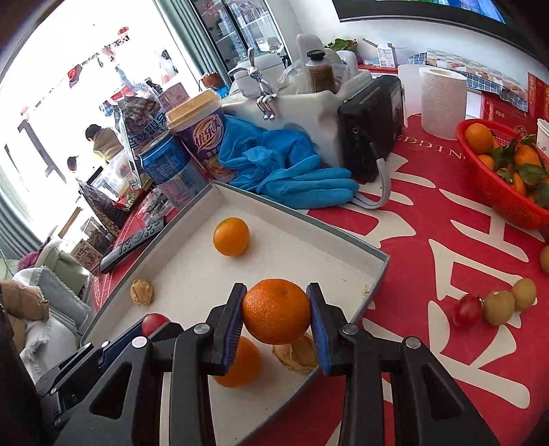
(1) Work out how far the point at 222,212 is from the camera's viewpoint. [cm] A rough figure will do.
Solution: approximately 25 cm
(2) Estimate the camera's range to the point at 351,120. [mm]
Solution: approximately 160 mm
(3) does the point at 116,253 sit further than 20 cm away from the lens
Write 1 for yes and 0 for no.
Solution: 1
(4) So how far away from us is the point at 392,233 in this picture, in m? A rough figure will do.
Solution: approximately 0.16 m
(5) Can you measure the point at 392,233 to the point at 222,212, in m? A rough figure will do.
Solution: approximately 0.19 m
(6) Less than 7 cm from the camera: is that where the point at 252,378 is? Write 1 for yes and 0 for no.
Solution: 0
